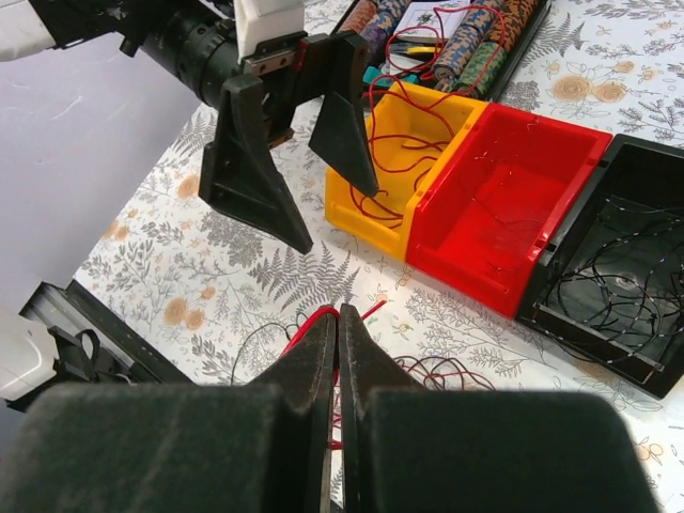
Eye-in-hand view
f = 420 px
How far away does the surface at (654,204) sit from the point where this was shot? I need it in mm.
Around 387 millimeters.

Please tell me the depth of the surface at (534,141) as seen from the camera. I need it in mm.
Around 413 millimeters.

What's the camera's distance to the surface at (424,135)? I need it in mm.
Around 528 millimeters.

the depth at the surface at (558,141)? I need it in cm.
Around 39.2 centimeters.

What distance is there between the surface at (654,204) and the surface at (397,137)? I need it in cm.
Around 27.8 centimeters.

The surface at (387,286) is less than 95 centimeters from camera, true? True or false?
True.

